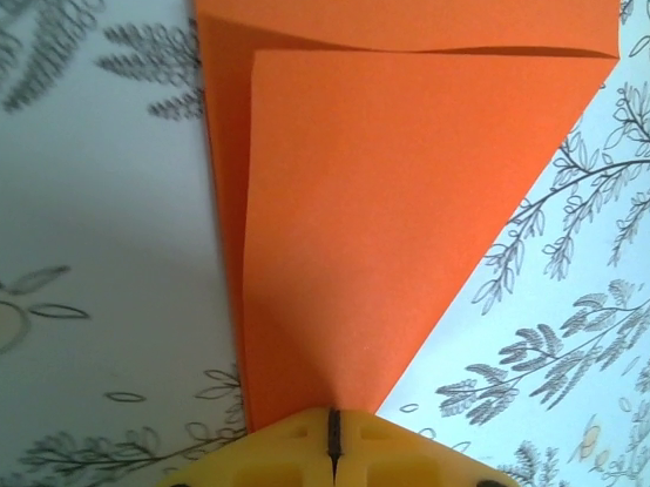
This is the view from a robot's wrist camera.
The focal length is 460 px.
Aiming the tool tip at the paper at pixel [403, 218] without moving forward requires one centimetre to the right and four centimetres up.
